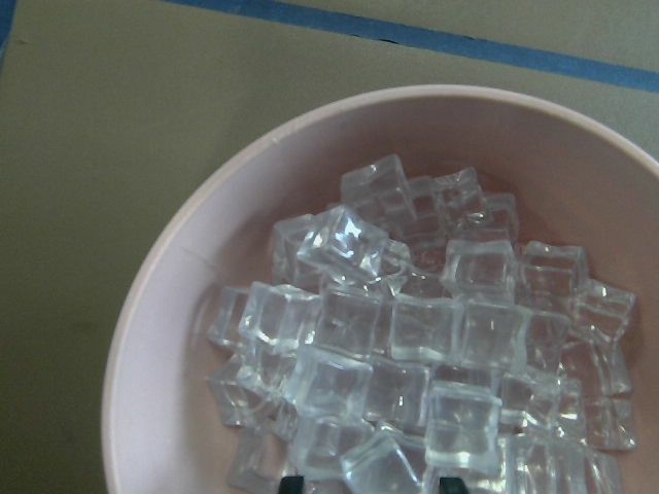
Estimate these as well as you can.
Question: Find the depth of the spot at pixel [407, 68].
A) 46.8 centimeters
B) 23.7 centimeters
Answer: B

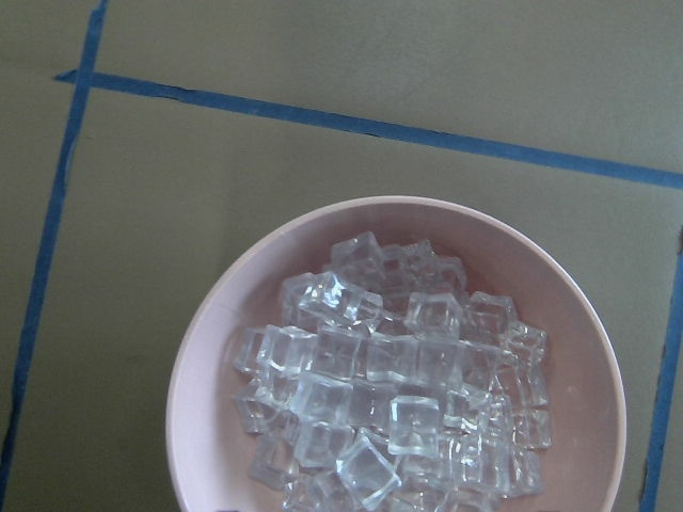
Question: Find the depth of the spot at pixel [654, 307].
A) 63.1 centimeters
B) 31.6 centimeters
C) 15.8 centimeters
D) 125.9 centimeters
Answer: B

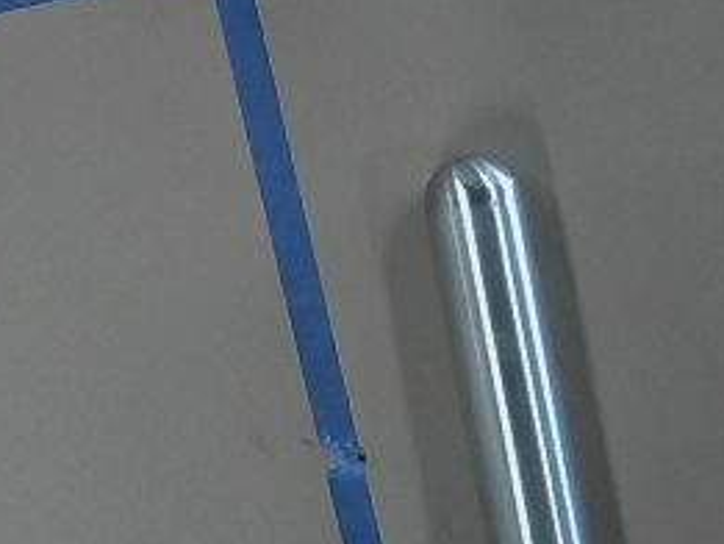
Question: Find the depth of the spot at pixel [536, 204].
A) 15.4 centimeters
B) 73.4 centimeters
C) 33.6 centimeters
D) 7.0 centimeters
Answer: C

